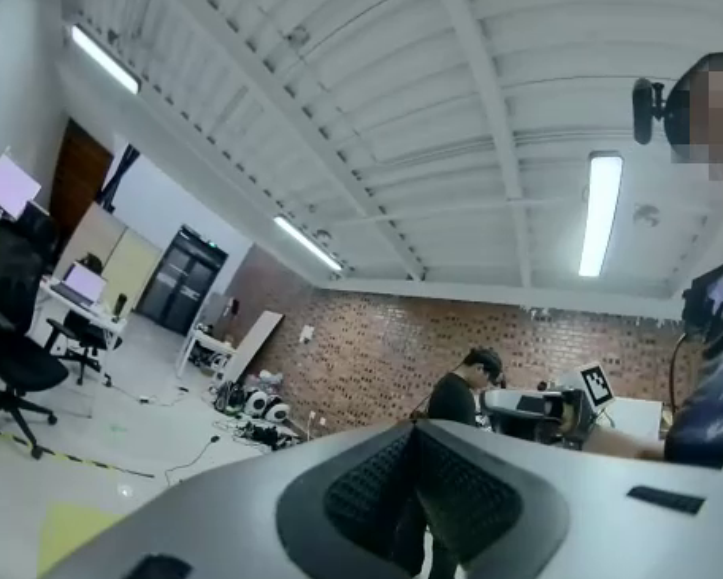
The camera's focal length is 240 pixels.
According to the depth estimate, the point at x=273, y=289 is twenty feet from the camera.
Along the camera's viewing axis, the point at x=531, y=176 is five feet out.
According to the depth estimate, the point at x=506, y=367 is seven feet from the camera.
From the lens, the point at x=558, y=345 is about six feet away.
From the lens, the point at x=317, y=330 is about fourteen feet away.
